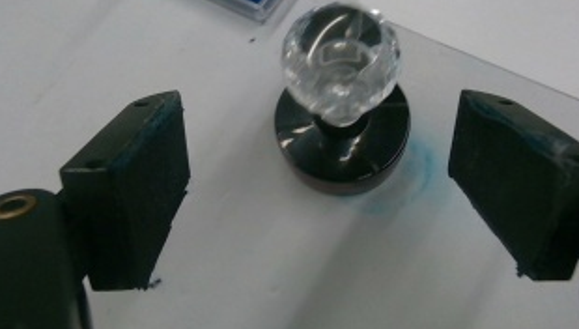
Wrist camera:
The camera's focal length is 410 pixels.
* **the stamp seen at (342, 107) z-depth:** 5 inches
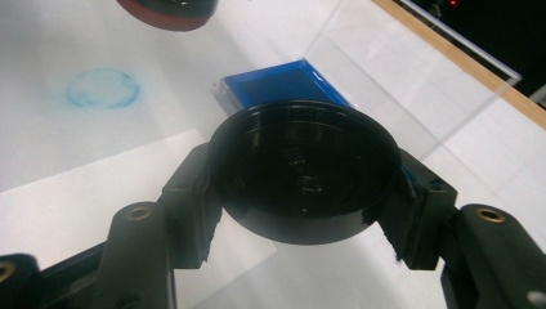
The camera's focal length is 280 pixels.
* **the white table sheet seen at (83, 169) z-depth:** 7 inches
